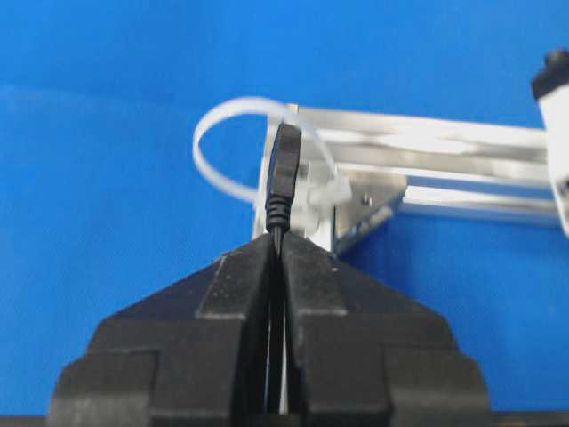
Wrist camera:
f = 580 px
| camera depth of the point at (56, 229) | 9.3 inches |
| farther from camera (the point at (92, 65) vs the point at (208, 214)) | the point at (92, 65) |
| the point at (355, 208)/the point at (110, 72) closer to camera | the point at (355, 208) |
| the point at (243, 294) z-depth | 4.2 inches |
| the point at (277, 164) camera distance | 5.9 inches |
